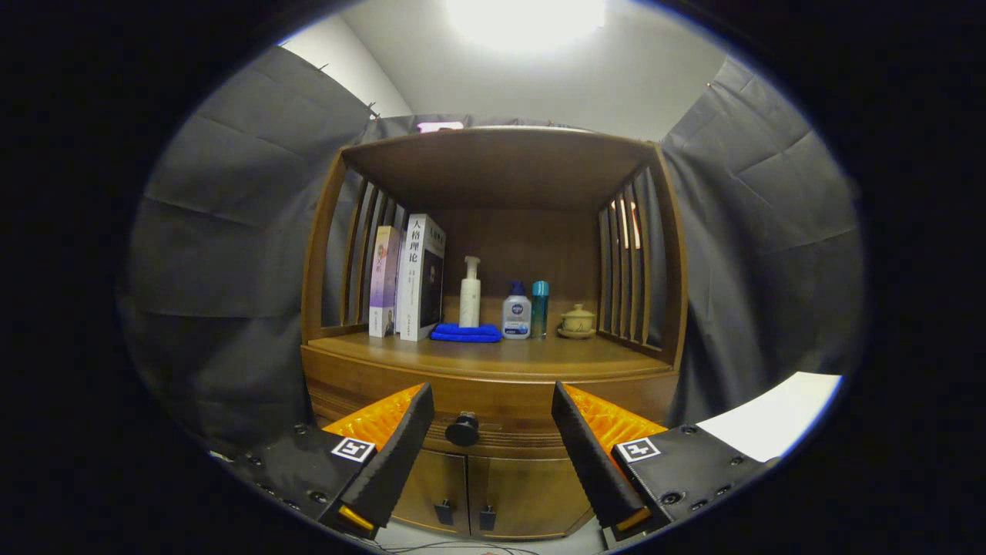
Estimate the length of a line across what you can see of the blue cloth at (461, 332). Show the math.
True span ~ 14.6 cm
Opposite edges: (432, 332), (500, 334)
Span in pixels = sqrt((500 - 432)**2 + (334 - 332)**2) = 68 px
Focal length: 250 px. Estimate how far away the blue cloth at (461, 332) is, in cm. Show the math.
Distance = focal length * true span / span in pixels = 250 * 14.6 / 68 = 53.7 cm
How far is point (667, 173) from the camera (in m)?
0.30
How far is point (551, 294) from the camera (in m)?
0.71
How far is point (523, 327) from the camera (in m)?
0.59
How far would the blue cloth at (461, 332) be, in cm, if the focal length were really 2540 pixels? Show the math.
Distance = focal length * true span / span in pixels = 2540 * 14.6 / 68 = 545.4 cm
